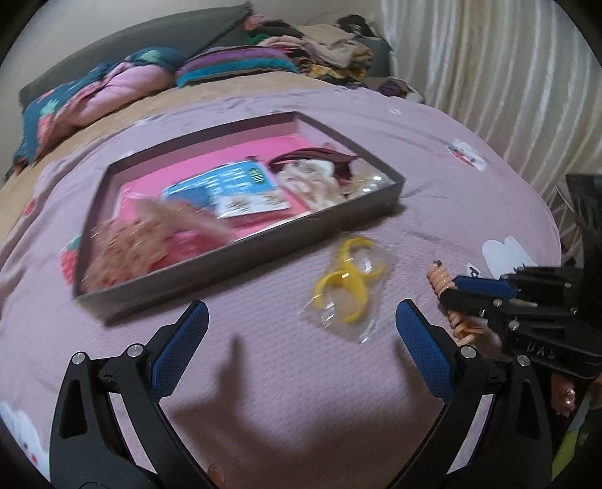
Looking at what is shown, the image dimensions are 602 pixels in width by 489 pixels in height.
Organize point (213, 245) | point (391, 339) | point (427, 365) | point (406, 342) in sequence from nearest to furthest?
point (427, 365), point (406, 342), point (391, 339), point (213, 245)

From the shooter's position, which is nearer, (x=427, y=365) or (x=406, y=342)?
(x=427, y=365)

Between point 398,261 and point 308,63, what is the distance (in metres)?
1.665

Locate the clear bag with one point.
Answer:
(347, 287)

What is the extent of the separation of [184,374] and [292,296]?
9.0 cm

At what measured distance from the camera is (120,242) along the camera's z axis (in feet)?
0.476

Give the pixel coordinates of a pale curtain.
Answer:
(489, 94)

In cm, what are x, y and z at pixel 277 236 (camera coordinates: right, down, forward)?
(-1.6, -0.2, 15.7)

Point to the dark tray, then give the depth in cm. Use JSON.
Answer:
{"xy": [241, 260], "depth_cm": 15.5}

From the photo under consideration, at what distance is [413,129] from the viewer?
0.383 meters

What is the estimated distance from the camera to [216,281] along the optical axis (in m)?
0.156

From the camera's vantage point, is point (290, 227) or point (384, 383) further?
point (290, 227)

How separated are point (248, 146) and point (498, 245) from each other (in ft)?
1.163

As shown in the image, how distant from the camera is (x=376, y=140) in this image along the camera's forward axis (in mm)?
332

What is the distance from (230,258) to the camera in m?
0.148

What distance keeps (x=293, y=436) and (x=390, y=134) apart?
16.72 inches

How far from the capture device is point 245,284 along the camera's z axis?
0.525 ft

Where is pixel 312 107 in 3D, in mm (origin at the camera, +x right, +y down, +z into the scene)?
(26, -285, 439)

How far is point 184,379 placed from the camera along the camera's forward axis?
109 millimetres

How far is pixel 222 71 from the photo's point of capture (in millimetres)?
838
